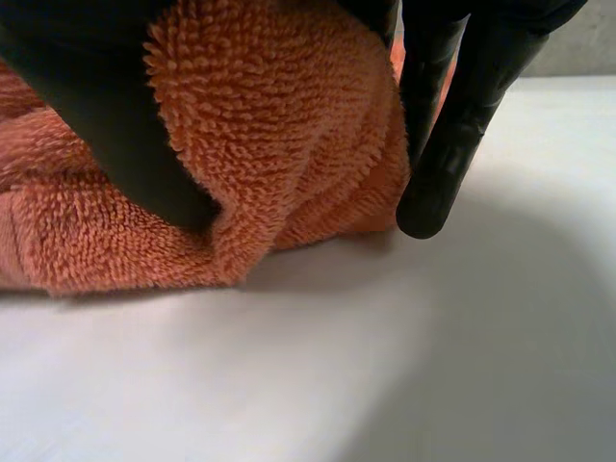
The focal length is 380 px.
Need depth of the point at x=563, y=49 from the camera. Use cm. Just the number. 47.9
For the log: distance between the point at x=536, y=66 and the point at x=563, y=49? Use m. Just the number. 0.033
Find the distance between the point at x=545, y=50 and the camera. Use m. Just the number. 0.491
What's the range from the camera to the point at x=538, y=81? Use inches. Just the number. 18.2
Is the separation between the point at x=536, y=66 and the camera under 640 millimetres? Yes.
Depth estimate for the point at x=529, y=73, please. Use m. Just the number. 0.512
